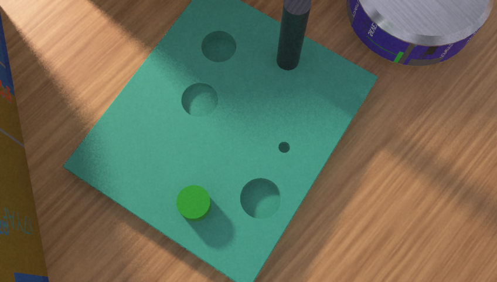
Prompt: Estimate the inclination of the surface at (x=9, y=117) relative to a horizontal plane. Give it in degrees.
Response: 90

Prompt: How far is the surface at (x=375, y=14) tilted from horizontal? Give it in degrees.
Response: 44

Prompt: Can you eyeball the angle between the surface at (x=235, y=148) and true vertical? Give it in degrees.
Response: 90

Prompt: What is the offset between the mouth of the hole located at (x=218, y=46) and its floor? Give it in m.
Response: 0.010

